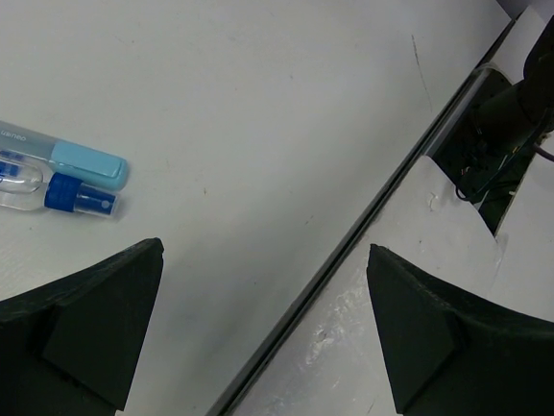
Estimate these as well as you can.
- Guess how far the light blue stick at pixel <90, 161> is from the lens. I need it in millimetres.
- ~246 mm
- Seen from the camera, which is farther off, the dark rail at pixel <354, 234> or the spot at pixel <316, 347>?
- the dark rail at pixel <354, 234>
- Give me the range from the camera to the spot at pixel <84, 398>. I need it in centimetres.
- ~9.2 cm
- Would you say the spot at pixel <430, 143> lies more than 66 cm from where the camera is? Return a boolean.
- false
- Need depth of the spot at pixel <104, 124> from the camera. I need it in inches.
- ~10.7 in
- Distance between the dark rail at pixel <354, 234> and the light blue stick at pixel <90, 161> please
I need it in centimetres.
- ~21.9 cm
